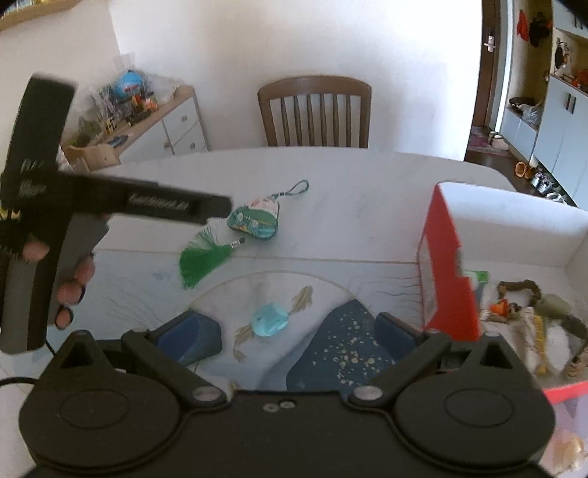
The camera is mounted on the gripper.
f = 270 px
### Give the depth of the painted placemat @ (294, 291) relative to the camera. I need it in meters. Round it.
0.32 m

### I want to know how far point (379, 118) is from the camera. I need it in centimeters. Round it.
108 cm

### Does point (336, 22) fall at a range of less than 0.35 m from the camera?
No

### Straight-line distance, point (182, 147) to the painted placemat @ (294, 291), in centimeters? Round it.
98 cm

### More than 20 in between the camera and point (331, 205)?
No

